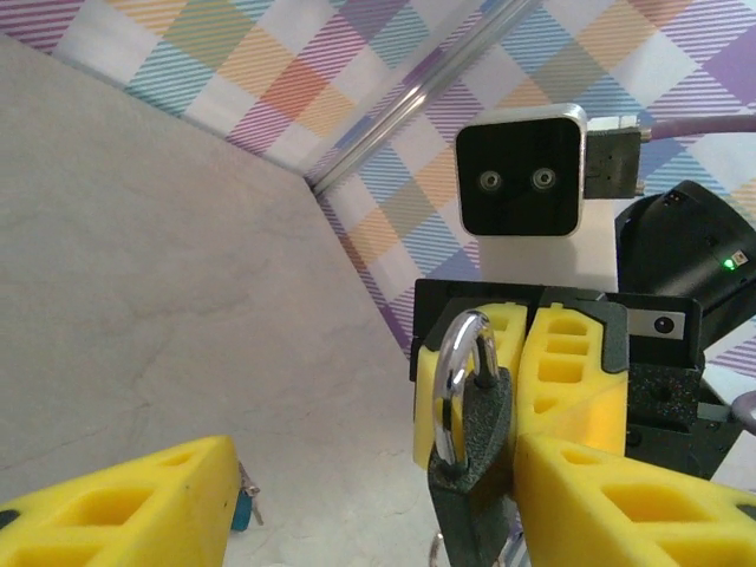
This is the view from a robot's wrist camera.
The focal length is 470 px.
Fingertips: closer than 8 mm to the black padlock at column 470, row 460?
No.
